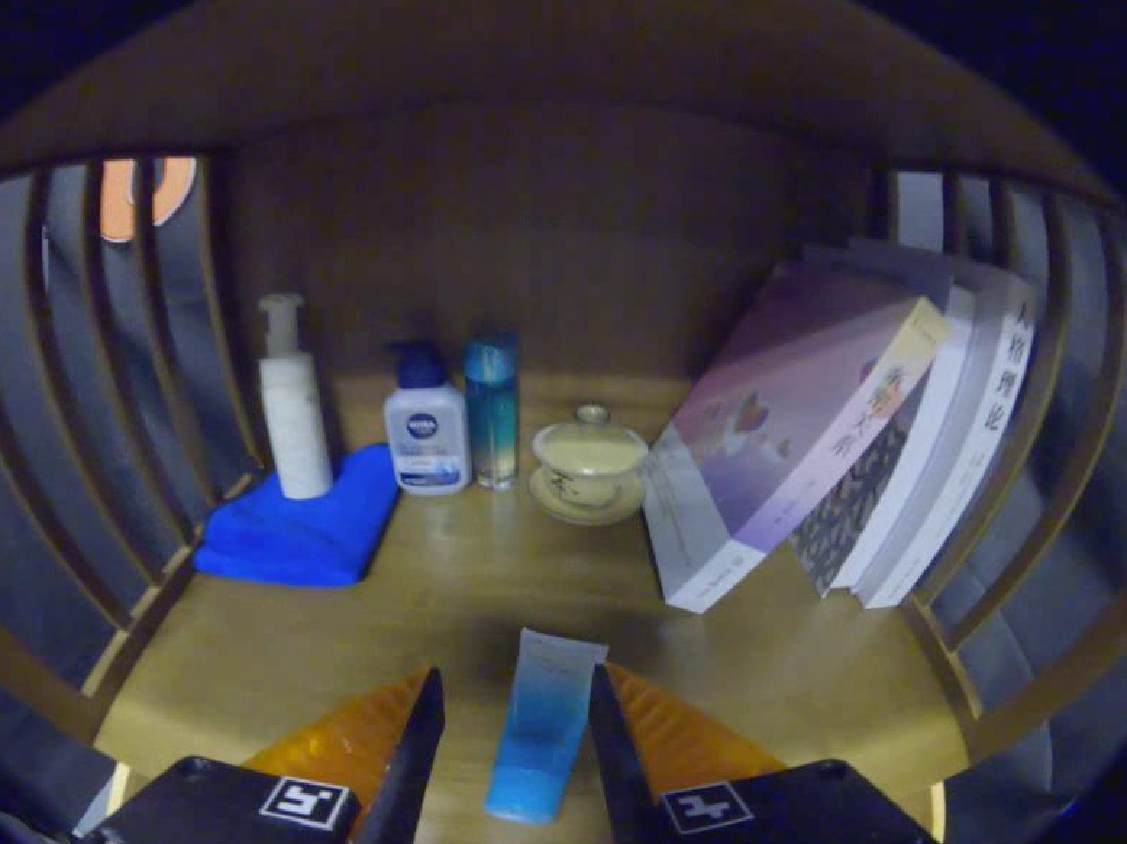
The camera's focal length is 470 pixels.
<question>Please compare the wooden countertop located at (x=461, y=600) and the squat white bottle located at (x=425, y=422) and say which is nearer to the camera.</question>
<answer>When the wooden countertop located at (x=461, y=600) and the squat white bottle located at (x=425, y=422) are compared by distance to the camera, the closer is the wooden countertop.</answer>
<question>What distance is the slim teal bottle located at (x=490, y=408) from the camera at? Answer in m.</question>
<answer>From the lens, the slim teal bottle located at (x=490, y=408) is about 0.336m away.</answer>
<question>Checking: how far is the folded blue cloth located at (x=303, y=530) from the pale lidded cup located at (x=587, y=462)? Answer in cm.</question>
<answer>A straight line from the folded blue cloth located at (x=303, y=530) to the pale lidded cup located at (x=587, y=462) would be 20.2cm long.</answer>
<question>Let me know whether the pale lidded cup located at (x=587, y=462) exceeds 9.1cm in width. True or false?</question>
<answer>false</answer>
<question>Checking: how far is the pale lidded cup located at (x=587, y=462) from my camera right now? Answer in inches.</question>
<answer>From the viewpoint of this photo, the pale lidded cup located at (x=587, y=462) is 12.2in away.</answer>
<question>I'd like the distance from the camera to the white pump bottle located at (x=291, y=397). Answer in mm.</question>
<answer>The estimated depth of the white pump bottle located at (x=291, y=397) from the camera is 308mm.</answer>
